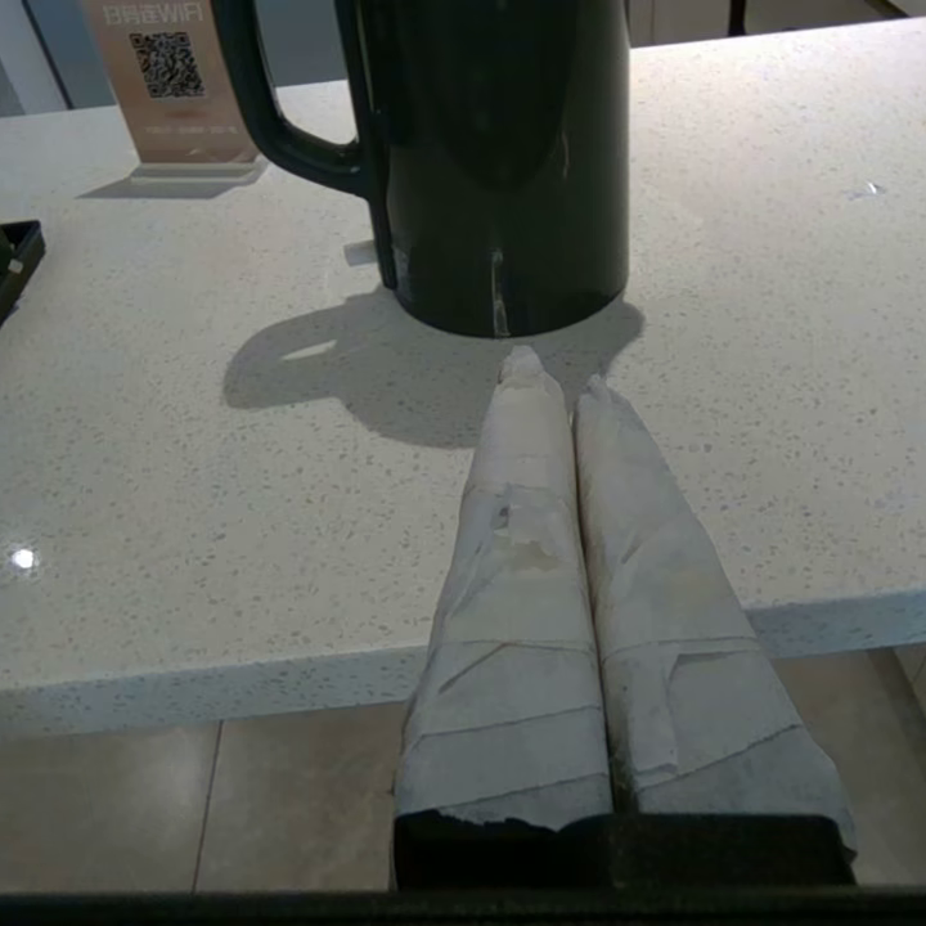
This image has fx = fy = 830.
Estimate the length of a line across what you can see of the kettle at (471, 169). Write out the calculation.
Real size ~ 17.3 cm
Edges: (282, 169), (629, 169)
Size in the image = 629 - 282 = 347 px
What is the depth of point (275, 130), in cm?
39.8
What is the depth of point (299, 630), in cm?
32.1
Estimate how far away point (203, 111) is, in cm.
58.7
